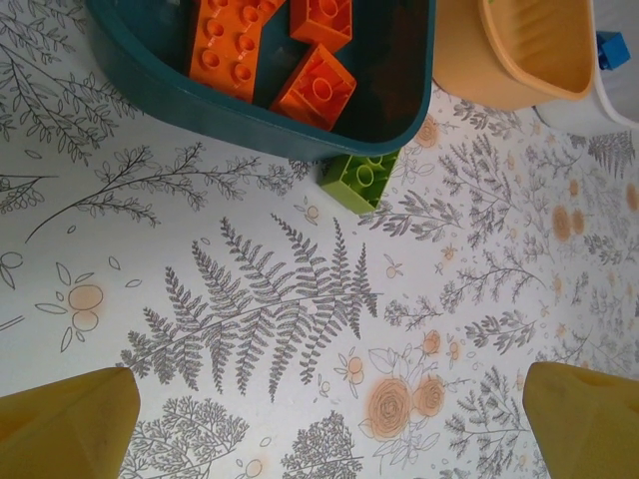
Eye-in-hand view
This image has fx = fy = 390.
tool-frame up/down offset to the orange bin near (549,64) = 0.063 m up
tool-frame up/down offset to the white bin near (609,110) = 0.027 m up
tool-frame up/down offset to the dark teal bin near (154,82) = 0.063 m up
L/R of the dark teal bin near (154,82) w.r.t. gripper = left
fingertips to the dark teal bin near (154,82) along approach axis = 0.074 m
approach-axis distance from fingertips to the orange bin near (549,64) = 0.321 m
